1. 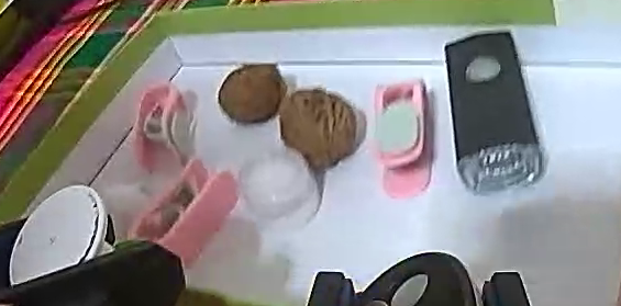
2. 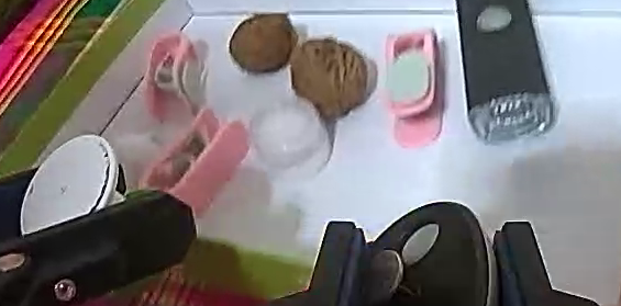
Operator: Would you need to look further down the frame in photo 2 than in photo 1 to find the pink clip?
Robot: No
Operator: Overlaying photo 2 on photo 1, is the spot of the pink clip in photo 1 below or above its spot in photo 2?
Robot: Below
